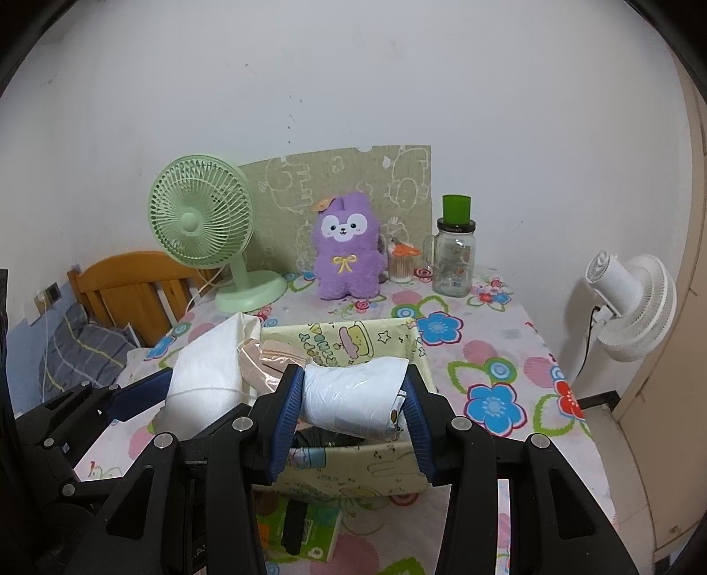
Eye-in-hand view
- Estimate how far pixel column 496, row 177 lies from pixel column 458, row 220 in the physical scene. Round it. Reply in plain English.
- Going straight from pixel column 458, row 220 to pixel column 496, row 177 covers 20 centimeters.
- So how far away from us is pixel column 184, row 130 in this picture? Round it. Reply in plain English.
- The camera sees pixel column 184, row 130 at a depth of 50 centimeters.
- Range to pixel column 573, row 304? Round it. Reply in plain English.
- The estimated depth of pixel column 573, row 304 from the camera is 61 centimeters.
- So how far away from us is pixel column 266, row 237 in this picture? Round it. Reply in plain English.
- The range from the camera to pixel column 266, row 237 is 64 centimeters.
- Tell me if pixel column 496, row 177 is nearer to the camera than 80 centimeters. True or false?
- True.
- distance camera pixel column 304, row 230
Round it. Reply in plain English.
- Pixel column 304, row 230 lies at roughly 62 centimeters from the camera.
